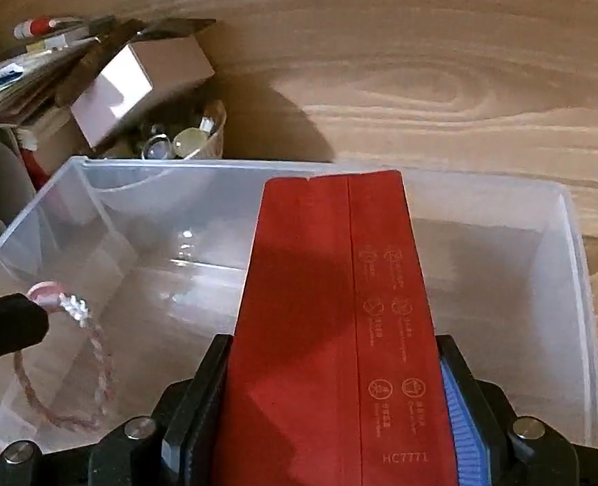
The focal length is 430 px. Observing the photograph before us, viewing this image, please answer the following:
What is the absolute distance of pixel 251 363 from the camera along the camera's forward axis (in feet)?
0.335

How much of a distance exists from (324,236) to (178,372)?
0.383ft

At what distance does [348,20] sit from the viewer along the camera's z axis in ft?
0.752

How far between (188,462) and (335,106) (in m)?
0.246

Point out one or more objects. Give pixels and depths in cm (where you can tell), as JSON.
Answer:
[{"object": "red box", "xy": [338, 336], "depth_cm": 10.6}, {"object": "clear plastic bin", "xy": [580, 280]}]

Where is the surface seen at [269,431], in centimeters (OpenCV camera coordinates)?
(-0.7, 4.1, 8.7)

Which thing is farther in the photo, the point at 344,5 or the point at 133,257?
the point at 133,257

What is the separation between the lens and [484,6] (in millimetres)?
194

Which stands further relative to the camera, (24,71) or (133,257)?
(133,257)

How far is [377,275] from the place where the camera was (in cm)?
12.3

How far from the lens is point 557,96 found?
0.212 m

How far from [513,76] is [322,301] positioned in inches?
7.58

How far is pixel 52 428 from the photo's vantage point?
7.23 inches

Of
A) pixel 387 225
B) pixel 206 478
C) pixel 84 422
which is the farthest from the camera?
pixel 84 422

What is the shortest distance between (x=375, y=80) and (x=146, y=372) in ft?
0.711

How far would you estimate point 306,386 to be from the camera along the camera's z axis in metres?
0.096

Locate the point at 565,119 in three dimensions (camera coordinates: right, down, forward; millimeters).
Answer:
(164, -77, 220)

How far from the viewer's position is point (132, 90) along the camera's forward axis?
226 millimetres
